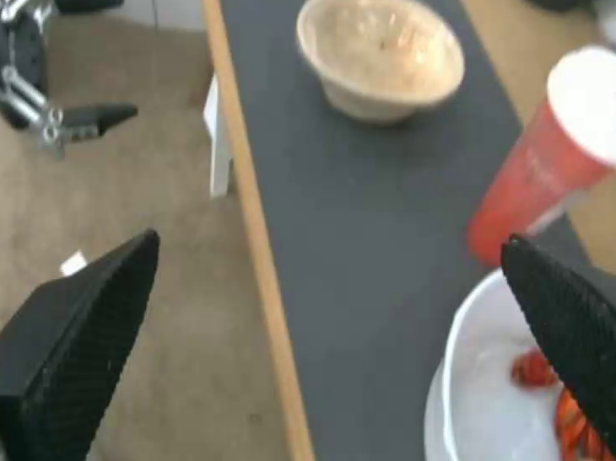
Give me the depth of point [93, 347]. Roughly is fine.
Approximately 3 inches
what is distance of point [77, 56] to the camera
Roughly is fine.
Approximately 59 inches
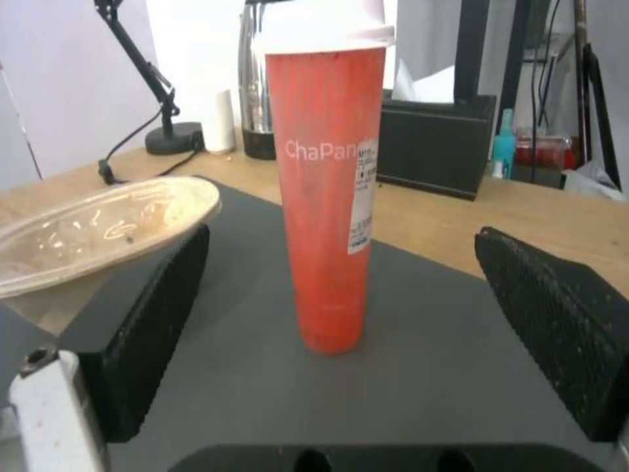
Give me the depth of point [308, 203]. Roughly is fine.
Approximately 8 inches
what is distance of point [111, 93] to the camera
Roughly is fine.
Approximately 40 inches
